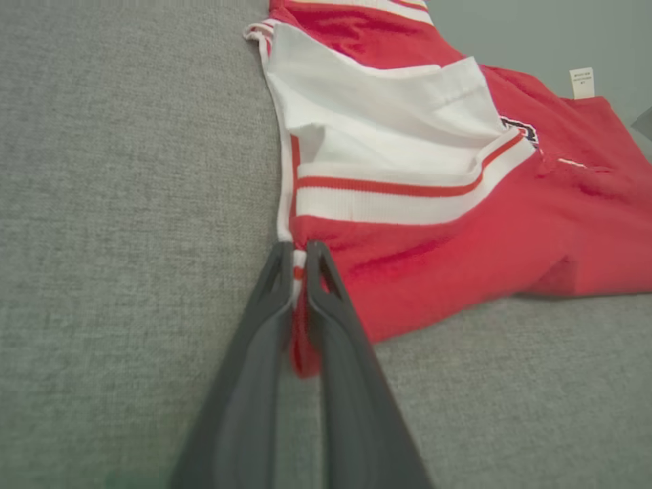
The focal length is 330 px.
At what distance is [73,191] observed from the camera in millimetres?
95

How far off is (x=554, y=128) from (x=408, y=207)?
0.720 feet

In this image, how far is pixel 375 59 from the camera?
8.34 inches

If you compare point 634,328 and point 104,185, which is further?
point 634,328

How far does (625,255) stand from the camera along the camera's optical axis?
0.661 feet

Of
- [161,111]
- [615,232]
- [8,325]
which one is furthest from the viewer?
[615,232]

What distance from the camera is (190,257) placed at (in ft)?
0.330

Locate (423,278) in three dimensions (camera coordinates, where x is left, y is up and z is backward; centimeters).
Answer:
(-3.6, -1.3, -13.0)

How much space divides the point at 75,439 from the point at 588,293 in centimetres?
21.9

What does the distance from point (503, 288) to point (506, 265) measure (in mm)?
11

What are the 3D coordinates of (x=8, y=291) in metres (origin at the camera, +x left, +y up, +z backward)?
(0.082, -0.012, -0.075)

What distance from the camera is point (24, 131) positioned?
0.319 ft

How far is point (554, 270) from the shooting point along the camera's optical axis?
0.550 ft

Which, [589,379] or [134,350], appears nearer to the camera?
[134,350]

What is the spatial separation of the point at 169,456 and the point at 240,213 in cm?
7.4

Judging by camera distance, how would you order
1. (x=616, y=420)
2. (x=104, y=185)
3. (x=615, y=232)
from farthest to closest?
(x=615, y=232)
(x=616, y=420)
(x=104, y=185)

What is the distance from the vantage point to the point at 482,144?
0.182m

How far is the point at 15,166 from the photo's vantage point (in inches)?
3.57

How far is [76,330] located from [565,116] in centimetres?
36.5

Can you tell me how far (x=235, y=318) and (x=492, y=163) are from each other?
0.502 ft

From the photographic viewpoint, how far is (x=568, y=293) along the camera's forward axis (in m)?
0.170

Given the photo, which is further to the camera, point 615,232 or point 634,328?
point 615,232

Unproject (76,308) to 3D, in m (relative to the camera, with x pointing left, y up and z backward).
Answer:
(0.066, -0.017, -0.081)
